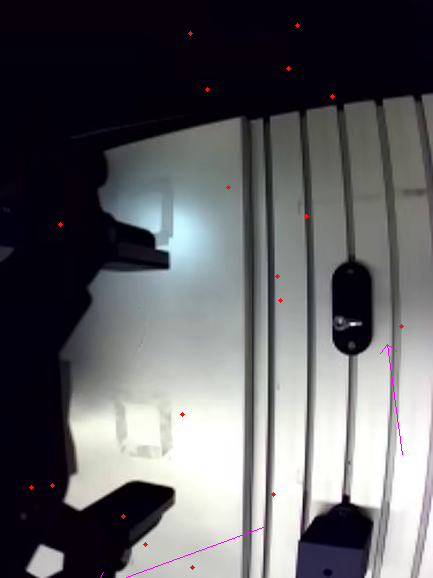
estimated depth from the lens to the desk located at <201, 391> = 56.0 cm
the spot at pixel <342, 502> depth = 47.6 cm
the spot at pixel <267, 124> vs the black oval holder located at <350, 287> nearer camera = the black oval holder located at <350, 287>
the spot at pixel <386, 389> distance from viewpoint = 46.3 cm
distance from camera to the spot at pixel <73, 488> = 65.9 cm
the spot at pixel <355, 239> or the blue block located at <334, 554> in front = the blue block located at <334, 554>
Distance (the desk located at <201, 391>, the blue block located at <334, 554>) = 26.4 cm
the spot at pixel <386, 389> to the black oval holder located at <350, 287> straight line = 12.2 cm
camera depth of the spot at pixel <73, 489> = 65.9 cm
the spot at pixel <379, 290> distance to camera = 47.6 cm
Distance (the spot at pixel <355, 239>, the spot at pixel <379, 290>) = 6.5 cm
